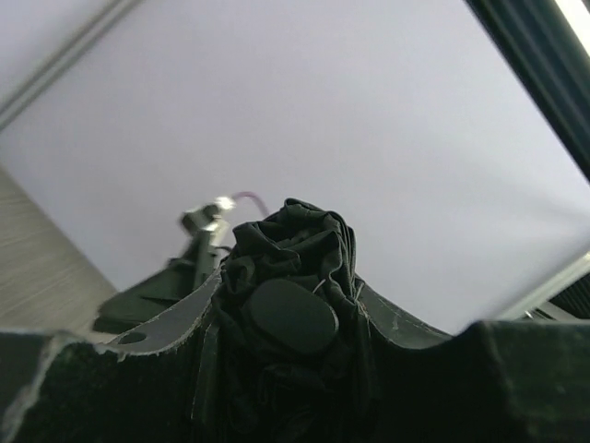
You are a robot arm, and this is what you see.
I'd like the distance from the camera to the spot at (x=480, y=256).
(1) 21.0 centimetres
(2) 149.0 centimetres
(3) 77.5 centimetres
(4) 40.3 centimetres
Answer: 3
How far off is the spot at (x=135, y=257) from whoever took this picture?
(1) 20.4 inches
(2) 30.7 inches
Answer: 2
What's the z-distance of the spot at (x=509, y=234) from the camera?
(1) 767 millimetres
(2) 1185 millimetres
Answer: 1
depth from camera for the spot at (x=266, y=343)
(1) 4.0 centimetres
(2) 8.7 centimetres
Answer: 2
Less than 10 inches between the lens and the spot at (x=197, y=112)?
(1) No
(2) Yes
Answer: 1
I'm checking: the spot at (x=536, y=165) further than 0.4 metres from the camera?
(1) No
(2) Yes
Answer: 2
